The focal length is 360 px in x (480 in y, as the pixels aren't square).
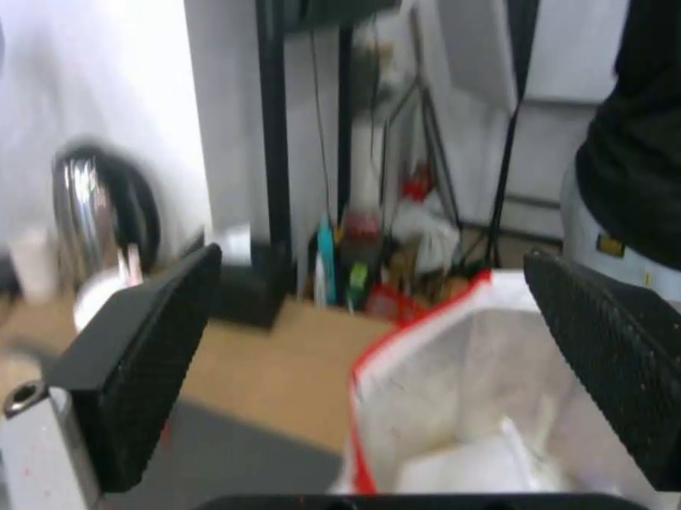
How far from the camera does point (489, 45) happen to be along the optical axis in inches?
52.96

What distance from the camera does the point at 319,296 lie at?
1.025m

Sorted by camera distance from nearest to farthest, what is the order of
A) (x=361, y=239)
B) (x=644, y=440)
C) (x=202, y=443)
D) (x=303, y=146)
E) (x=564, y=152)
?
1. (x=644, y=440)
2. (x=202, y=443)
3. (x=303, y=146)
4. (x=361, y=239)
5. (x=564, y=152)

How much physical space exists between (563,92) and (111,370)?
2.613 metres

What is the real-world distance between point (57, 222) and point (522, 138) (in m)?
2.590

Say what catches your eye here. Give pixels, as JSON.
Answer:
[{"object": "red-and-white takeout bag", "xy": [461, 407]}]

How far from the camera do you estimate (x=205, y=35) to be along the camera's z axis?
677 mm

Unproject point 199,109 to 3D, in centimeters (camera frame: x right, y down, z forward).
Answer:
(-27.3, -21.2, 70.2)

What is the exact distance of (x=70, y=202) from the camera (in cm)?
70.8

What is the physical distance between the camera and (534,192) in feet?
8.493

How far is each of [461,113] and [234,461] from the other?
2.627m

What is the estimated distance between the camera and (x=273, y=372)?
640 millimetres

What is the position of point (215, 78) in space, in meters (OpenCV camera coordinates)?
(-0.249, -0.265, 0.722)

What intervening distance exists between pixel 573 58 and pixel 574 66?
1.40 inches

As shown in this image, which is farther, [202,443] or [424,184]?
[424,184]

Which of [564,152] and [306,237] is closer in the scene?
[306,237]

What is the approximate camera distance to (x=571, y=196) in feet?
3.016

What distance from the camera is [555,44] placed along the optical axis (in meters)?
2.085
